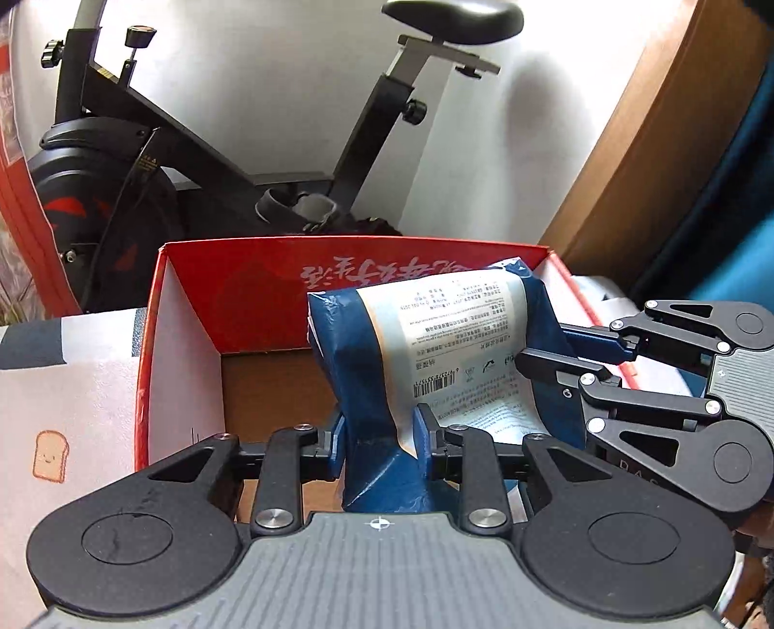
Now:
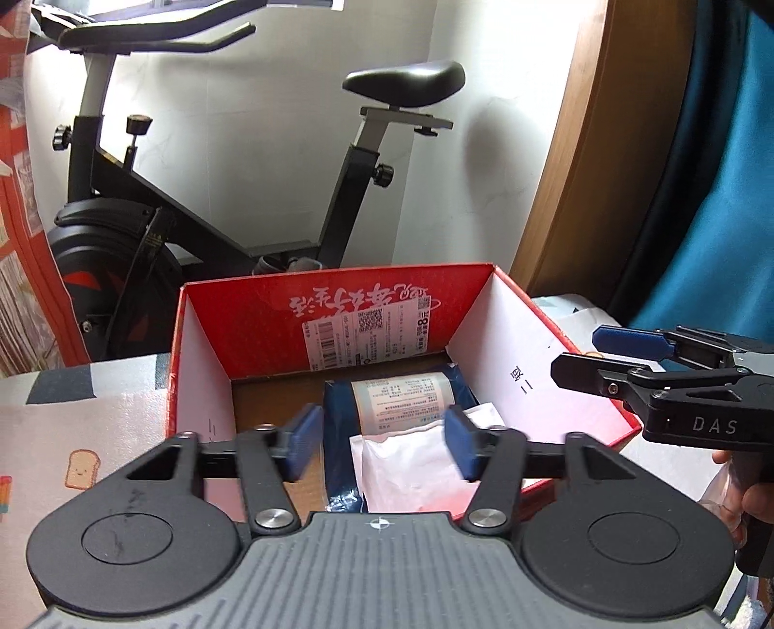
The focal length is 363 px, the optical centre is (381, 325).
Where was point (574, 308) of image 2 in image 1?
[604, 295]
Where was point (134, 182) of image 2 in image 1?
[130, 99]
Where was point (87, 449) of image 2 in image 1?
[55, 430]
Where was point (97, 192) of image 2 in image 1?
[88, 111]
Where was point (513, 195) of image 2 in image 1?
[556, 159]
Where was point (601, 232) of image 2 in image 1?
[642, 217]
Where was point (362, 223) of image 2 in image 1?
[380, 157]
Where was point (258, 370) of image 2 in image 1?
[254, 344]
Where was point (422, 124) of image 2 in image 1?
[465, 63]
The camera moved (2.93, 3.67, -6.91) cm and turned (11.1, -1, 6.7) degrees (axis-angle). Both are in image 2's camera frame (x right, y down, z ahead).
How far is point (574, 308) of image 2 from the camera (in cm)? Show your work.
In image 1: (604, 295)
Lens distortion: too large to triangulate
Depth ~ 59.1 cm
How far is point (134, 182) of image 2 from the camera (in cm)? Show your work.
In image 1: (130, 99)
Lens distortion: too large to triangulate
Depth ~ 54.7 cm
